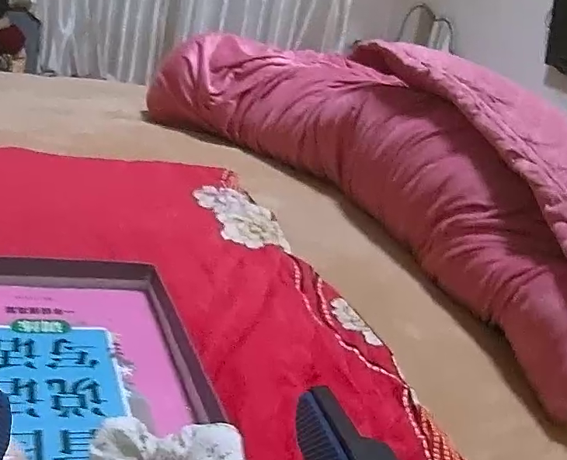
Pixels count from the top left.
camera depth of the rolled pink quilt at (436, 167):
68.5 centimetres.
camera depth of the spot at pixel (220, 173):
83.3 centimetres.
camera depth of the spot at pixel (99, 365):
33.3 centimetres.
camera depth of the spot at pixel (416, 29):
321.2 centimetres.
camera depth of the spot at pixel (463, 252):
59.6 centimetres.
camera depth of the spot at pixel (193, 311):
44.1 centimetres.
